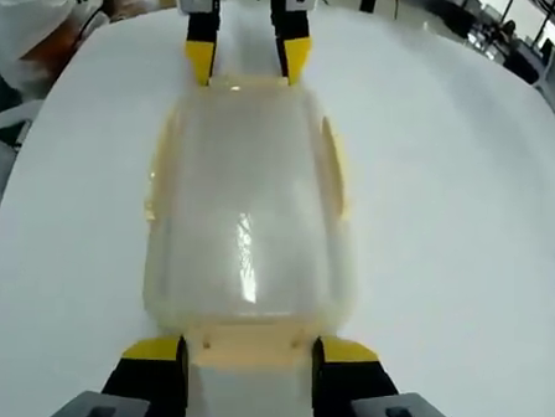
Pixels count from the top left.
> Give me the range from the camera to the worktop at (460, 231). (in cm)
approximately 16.4 centimetres
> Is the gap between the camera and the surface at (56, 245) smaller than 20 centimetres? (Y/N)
Y
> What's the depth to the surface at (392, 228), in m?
approximately 0.158 metres
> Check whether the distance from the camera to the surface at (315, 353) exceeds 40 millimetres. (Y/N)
Y
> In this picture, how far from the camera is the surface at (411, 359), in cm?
approximately 12.2 centimetres
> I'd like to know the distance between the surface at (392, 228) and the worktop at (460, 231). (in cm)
approximately 6.6 centimetres
